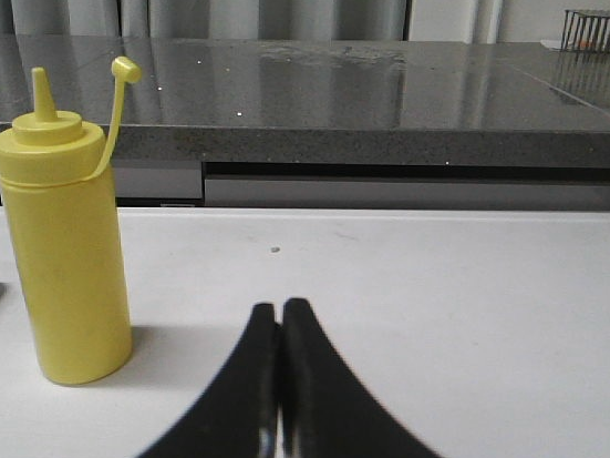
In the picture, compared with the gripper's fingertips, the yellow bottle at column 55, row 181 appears higher.
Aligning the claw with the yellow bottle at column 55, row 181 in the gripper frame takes 5.1 inches to the left and 1.2 inches down.
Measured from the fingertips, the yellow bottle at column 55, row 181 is 9.0 inches away.
